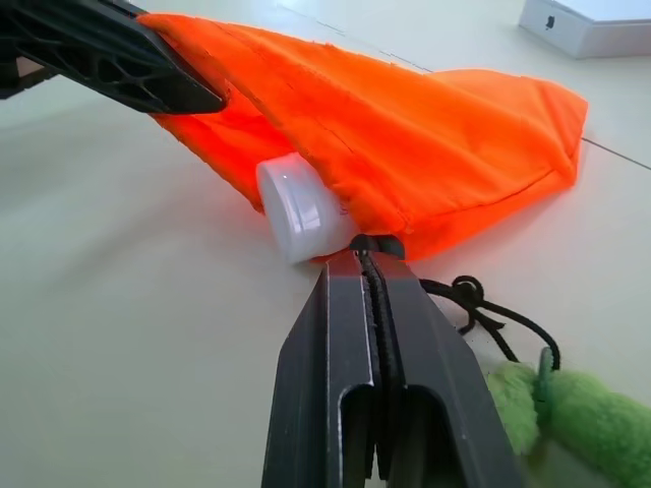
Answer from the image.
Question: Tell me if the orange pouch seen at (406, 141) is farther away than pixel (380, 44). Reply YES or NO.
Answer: NO

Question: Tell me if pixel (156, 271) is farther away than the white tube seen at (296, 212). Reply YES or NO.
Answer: YES

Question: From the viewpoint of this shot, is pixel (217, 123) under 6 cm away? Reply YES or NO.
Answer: NO

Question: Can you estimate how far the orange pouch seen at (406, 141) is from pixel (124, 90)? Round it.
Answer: 10 cm or so.

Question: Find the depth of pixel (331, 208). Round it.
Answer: 13 cm from the camera.

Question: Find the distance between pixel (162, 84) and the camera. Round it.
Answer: About 14 cm.

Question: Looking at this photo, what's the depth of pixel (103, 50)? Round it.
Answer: About 13 cm.

